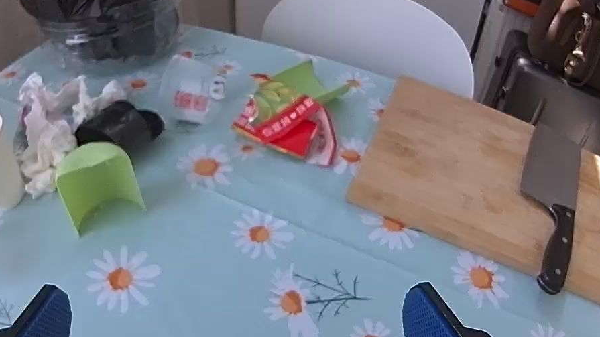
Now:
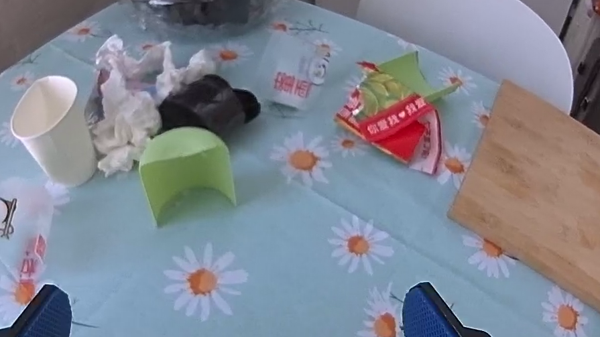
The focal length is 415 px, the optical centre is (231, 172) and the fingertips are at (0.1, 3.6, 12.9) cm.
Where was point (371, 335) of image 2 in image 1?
[278, 311]
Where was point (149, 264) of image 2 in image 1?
[74, 268]
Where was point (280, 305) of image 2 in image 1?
[191, 292]
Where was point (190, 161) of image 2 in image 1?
[98, 172]
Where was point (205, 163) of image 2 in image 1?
[111, 172]
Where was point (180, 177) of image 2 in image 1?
[95, 192]
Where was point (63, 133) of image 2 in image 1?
out of view
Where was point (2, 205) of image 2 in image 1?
out of view
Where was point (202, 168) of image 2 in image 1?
[111, 179]
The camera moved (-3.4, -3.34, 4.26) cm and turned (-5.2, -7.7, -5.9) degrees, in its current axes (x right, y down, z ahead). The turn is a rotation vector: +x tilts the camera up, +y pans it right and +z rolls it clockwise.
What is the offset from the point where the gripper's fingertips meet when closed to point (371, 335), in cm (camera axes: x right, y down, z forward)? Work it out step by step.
In image 1: (278, 311)
Lens distortion: too large to triangulate
Depth by eye ≈ 28.3 cm
Right of the camera ≈ 10.6 cm
Down from the camera ≈ 12.3 cm
From the fingertips = (right, down, depth) - fingertips = (10.6, 12.3, 28.3) - (0.1, 3.6, 12.9) = (10.5, 8.7, 15.4) cm
Between the fingers? no
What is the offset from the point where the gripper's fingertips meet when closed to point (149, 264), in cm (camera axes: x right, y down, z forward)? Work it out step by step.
In image 1: (74, 268)
Lens distortion: too large to triangulate
Depth by eye ≈ 33.3 cm
Right of the camera ≈ -6.8 cm
Down from the camera ≈ 7.6 cm
From the fingertips = (right, down, depth) - fingertips = (-6.8, 7.6, 33.3) - (0.1, 3.6, 12.9) = (-6.9, 4.0, 20.4) cm
Between the fingers? no
